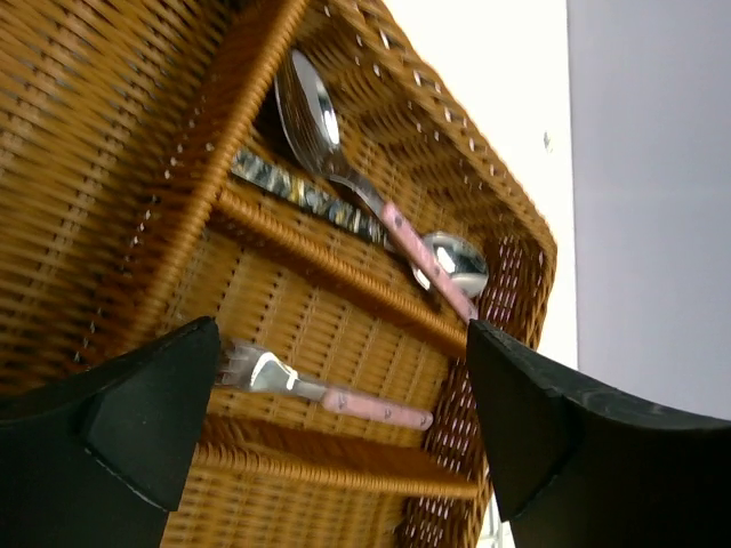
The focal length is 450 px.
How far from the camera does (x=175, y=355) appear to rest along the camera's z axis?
0.12m

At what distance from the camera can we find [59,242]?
16.1 cm

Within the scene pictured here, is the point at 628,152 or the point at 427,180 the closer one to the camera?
the point at 427,180

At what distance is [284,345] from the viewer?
0.24 meters

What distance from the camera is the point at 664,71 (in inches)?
15.89

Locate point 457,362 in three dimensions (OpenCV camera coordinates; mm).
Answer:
(77, 64, 343)

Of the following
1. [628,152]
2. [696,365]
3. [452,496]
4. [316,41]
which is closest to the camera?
[316,41]

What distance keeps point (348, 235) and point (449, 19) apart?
179 mm

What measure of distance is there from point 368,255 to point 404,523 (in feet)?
0.67

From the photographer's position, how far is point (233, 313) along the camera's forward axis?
21.6 centimetres

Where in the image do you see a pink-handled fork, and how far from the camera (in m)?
(330, 396), 0.253 m

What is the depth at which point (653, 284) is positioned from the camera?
1.586 feet

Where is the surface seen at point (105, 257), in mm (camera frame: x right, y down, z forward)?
(-98, -8, 173)

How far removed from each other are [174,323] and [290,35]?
0.412 feet

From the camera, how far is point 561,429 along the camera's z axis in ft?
0.26

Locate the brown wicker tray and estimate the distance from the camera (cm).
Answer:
(137, 137), 17.5 cm

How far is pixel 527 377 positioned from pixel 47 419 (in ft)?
0.29

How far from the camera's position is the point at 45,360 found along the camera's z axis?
6.40 inches

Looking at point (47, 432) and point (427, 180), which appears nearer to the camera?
point (47, 432)
